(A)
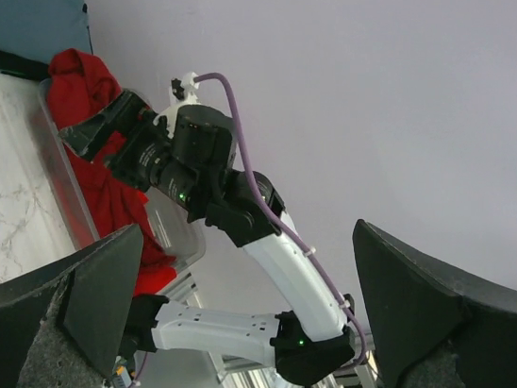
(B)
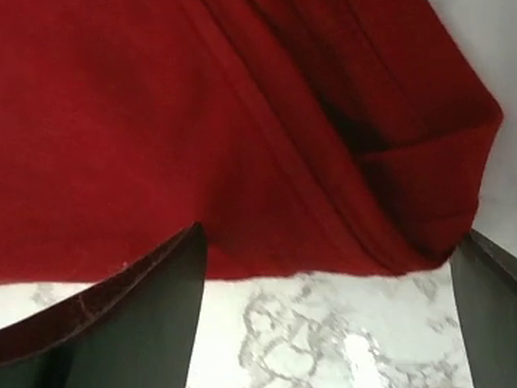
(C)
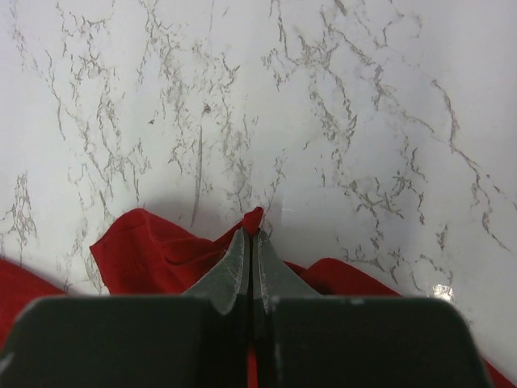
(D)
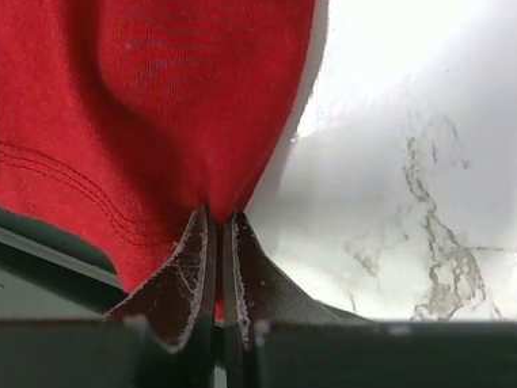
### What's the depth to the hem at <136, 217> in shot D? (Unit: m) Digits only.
0.143

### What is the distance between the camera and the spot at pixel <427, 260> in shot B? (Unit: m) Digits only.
0.146

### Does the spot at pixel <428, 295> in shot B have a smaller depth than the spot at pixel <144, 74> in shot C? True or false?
true

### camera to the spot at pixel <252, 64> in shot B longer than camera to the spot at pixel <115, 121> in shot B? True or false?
false

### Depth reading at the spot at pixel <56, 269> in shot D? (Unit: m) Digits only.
0.202

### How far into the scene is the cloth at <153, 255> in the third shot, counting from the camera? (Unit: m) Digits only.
0.176

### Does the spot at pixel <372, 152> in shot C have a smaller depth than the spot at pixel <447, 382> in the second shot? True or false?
true

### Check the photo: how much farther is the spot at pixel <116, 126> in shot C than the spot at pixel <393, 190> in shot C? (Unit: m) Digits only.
0.063

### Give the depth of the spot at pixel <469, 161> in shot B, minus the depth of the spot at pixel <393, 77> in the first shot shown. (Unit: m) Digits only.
-0.573

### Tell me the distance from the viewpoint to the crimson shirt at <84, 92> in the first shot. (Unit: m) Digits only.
0.661

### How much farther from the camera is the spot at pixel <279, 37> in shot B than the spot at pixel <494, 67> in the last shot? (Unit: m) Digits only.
0.020

